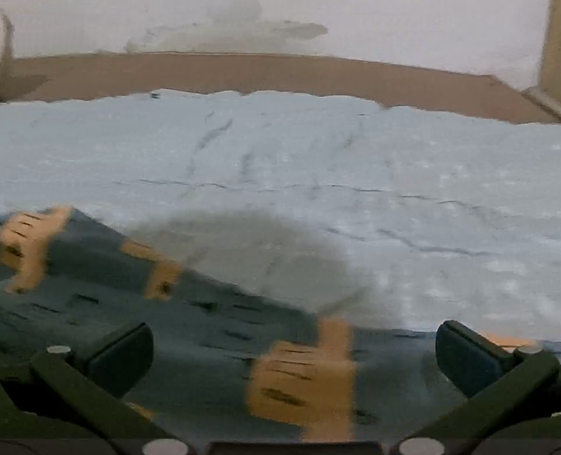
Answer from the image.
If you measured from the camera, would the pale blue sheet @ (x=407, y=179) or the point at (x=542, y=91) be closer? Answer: pale blue sheet @ (x=407, y=179)
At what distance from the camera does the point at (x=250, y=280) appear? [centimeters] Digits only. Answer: 27.5
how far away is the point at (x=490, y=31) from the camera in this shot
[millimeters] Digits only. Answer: 1187
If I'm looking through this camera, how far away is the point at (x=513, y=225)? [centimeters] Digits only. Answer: 34.0
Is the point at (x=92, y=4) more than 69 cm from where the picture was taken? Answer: yes
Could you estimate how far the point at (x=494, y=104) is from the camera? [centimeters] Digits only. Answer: 90.6
